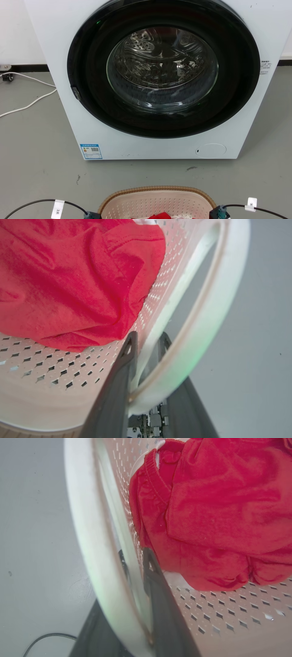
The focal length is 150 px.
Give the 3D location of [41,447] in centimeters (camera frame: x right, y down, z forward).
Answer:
(-24.4, -23.5, 32.0)

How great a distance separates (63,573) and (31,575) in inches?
2.86

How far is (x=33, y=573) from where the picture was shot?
30.5 cm

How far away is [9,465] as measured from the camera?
319 mm

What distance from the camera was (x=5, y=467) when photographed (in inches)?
12.52

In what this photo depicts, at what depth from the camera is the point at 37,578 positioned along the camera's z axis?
0.306 metres

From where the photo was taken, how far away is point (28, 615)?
0.312 meters

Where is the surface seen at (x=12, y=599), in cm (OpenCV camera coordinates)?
(-29.4, 11.6, 30.8)

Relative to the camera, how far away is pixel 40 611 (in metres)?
0.311

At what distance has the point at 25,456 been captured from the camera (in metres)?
0.320

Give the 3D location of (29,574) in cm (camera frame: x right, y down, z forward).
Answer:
(-25.0, 5.9, 30.5)

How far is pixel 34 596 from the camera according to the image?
0.309 m

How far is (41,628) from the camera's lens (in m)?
0.315
